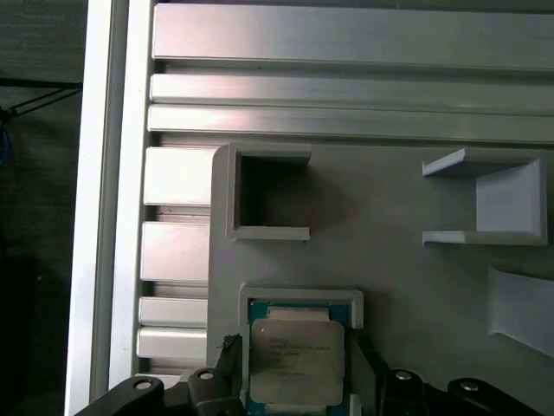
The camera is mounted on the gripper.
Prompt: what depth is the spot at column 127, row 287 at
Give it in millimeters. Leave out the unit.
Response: 180

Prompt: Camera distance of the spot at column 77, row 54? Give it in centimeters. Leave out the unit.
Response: 106.9

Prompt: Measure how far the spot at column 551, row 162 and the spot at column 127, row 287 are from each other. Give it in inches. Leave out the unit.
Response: 9.0

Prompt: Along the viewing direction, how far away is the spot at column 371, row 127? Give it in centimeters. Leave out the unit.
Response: 18.1

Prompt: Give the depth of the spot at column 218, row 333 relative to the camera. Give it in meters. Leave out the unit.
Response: 0.170

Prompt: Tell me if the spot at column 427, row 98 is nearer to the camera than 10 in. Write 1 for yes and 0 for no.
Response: 1

